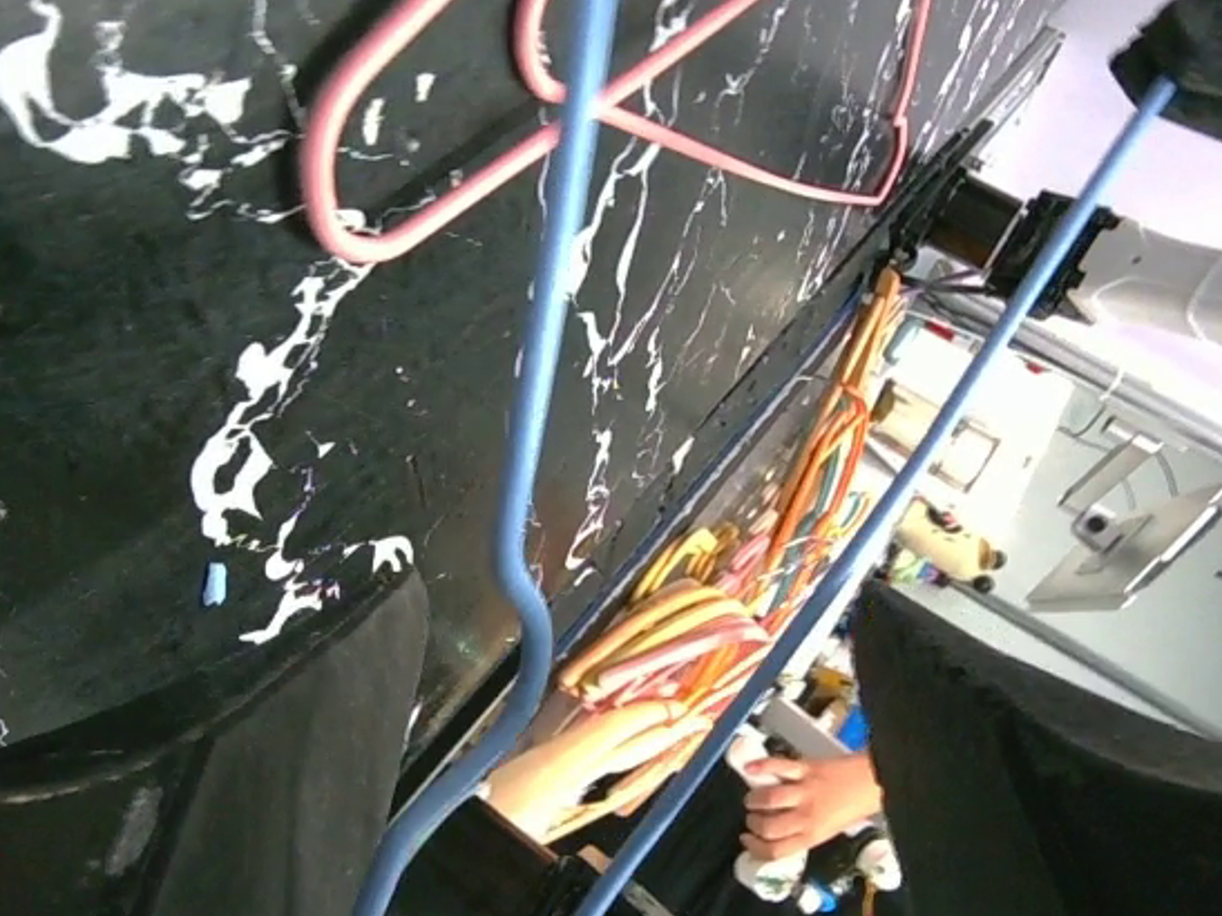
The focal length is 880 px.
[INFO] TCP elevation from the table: 7.0cm
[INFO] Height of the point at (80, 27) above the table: 0.0cm
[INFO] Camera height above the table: 9.6cm
